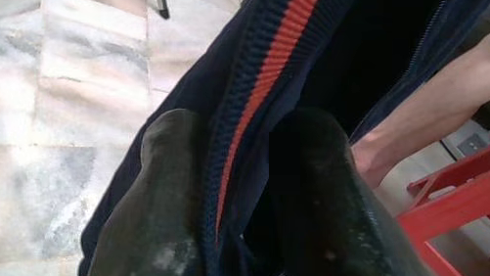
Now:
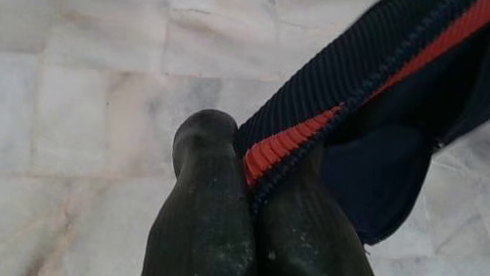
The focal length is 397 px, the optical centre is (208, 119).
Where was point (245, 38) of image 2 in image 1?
[119, 106]
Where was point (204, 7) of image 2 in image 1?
[76, 75]
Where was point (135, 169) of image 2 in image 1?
out of view
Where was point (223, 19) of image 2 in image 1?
[96, 86]
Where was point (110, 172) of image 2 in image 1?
out of view
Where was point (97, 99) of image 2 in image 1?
out of view
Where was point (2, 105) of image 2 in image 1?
out of view
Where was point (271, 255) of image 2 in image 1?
on the gripper
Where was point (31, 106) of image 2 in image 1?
out of view
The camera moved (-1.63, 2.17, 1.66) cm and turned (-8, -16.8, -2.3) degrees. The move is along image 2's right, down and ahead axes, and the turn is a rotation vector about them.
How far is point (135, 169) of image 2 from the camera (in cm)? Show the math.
Same point in image 1: out of view, so can't triangulate
Estimated depth ≈ 75.8 cm
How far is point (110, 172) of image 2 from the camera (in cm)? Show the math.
Same point in image 1: out of view, so can't triangulate
Estimated depth ≈ 74.7 cm
